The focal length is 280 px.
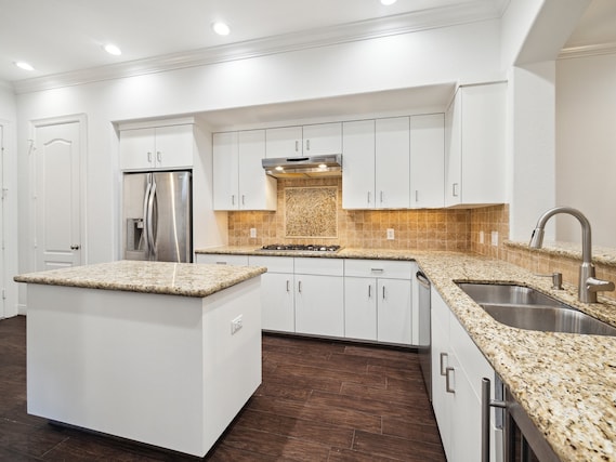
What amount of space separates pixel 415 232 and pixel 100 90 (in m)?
4.08

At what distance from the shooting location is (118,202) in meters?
3.48

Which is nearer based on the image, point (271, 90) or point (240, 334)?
point (240, 334)

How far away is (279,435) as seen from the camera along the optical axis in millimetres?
1650

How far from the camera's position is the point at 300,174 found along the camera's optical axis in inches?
129

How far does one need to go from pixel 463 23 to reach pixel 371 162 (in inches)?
53.3

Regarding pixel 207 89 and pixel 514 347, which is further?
pixel 207 89

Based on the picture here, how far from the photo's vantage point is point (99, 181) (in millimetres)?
3495

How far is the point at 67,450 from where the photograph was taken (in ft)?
5.23

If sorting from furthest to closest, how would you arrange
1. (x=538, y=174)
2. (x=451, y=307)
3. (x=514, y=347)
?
(x=538, y=174) → (x=451, y=307) → (x=514, y=347)

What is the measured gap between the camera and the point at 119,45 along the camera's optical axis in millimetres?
2937

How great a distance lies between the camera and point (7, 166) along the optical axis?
377 cm

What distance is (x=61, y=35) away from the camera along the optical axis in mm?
2826

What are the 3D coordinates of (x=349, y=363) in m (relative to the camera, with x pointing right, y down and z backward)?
(0.37, 1.17, -2.45)

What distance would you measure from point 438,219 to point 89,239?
4.17m

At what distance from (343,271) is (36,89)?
14.8 ft

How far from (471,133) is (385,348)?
208cm

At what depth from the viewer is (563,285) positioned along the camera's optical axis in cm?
139

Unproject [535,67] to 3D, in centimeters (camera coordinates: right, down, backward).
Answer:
(166, -119, -195)

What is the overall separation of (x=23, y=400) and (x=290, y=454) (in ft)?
6.51

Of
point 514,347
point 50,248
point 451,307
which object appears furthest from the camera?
point 50,248

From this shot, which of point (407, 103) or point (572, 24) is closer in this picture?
point (572, 24)

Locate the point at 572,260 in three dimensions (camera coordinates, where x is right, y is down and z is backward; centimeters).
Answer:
(137, 15, -138)
